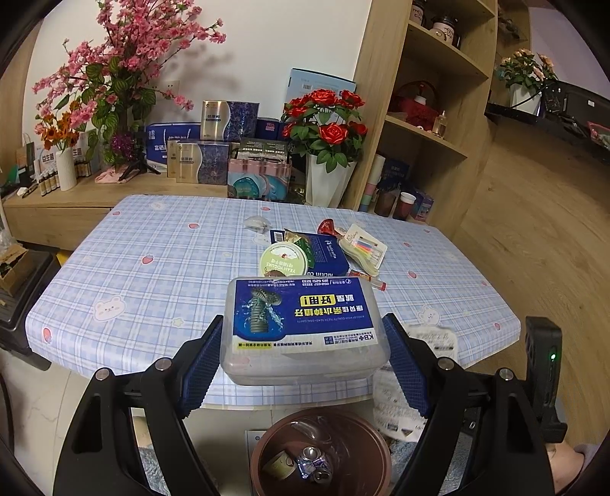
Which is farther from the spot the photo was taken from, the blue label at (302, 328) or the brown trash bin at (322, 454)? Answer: The brown trash bin
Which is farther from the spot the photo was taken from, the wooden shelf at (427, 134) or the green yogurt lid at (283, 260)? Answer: The wooden shelf
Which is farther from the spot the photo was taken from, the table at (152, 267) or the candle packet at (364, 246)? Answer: The candle packet
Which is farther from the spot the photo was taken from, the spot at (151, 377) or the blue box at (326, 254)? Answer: The blue box at (326, 254)
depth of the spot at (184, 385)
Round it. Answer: 6 cm
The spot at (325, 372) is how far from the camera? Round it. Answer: 9 cm
